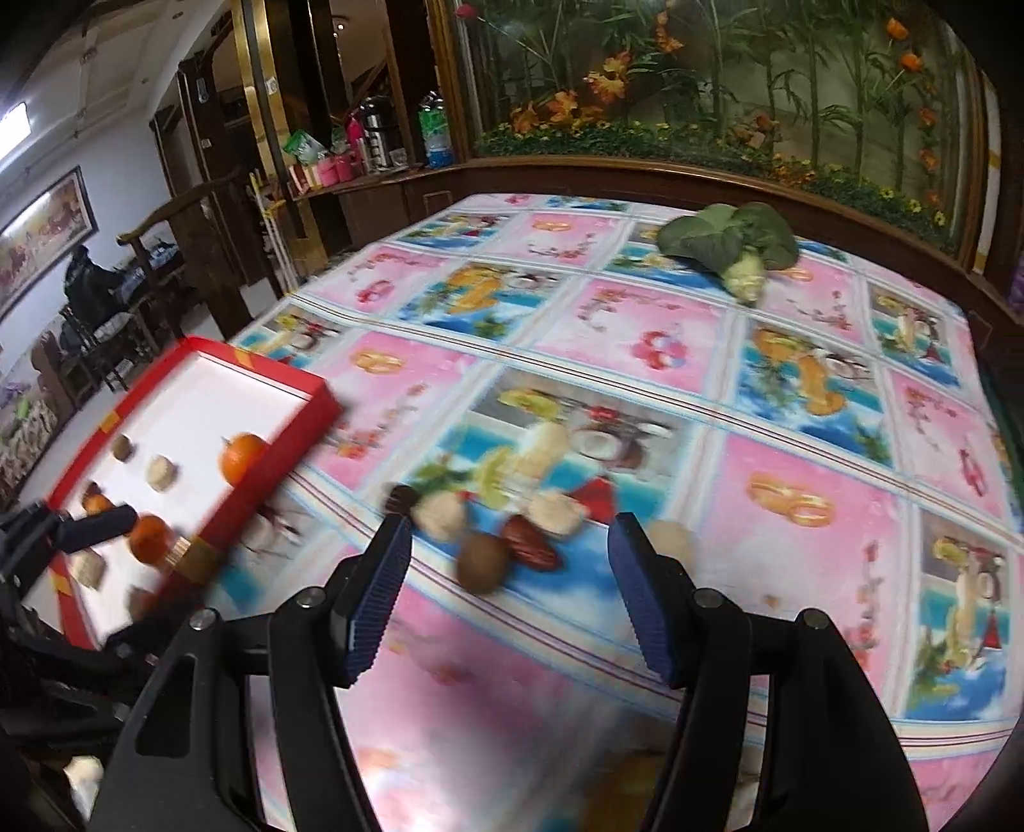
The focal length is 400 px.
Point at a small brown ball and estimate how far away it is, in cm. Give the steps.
Location: (485, 559)
Edges: (457, 556), (508, 572)
Apparent size = sqrt((508 - 457)**2 + (572 - 556)**2) = 53 px
Real size ~ 2.1 cm
Depth = focal length * real size / apparent size = 400 * 2.1 / 53 = 15.8 cm
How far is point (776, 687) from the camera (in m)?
0.05
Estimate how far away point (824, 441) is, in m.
0.18
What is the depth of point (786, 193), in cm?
74.1
